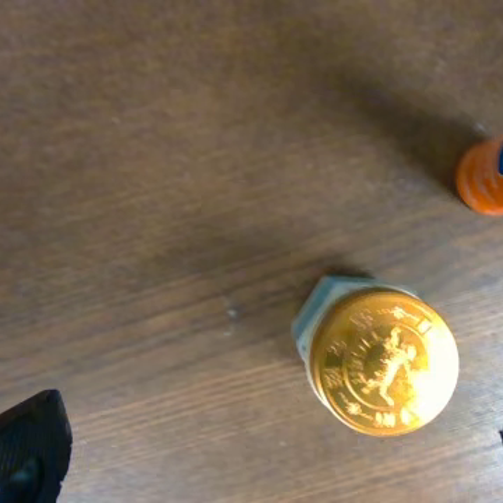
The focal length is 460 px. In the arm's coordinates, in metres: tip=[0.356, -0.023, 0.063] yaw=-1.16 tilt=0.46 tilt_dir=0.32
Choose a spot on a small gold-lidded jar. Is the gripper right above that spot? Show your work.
Small gold-lidded jar: at (376, 343)
Spot straight below the gripper: (281, 344)
Gap right in the picture: about 0.023 m
Gap up in the picture: about 0.011 m
Picture right, in the arm's axes = (cos(yaw), sin(yaw)) = (cos(-1.16), sin(-1.16)) = (0.399, -0.917)
Picture up, in the arm's axes = (-sin(yaw), cos(yaw)) = (0.917, 0.399)
Move = gap right * picture right + gap up * picture up = 0.023 * (0.399, -0.917) + 0.011 * (0.917, 0.399) = (0.019, -0.017) m
Target = tip + move = (0.356, -0.023) + (0.019, -0.017) = (0.375, -0.040) m
Length of the move = sqrt(0.019^2 + (-0.017)^2) = 0.025 m
Lined up (within 0.02 m)? 0.025 >= 0.02, so no
